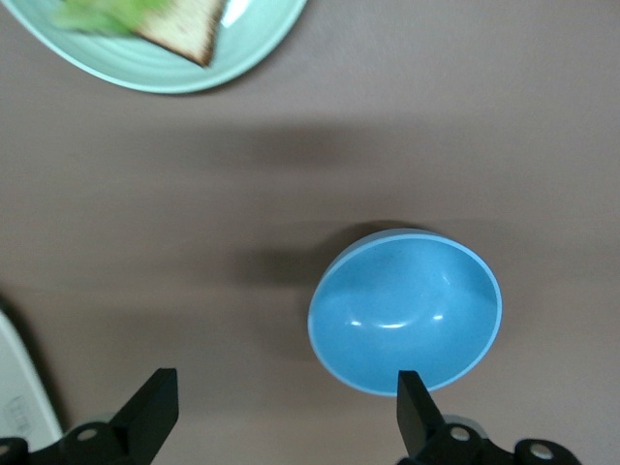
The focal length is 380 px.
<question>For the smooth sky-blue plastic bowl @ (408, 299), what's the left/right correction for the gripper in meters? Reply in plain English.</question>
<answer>Something like 0.086 metres to the right.</answer>
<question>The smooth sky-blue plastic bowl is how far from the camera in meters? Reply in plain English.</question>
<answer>It's about 0.301 metres away.</answer>
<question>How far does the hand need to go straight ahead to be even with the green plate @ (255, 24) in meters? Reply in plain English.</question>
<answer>0.086 metres more.</answer>
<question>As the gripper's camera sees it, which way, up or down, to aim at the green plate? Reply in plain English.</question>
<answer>The answer is up.</answer>
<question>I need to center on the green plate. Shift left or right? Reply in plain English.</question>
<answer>I'm going with left.</answer>
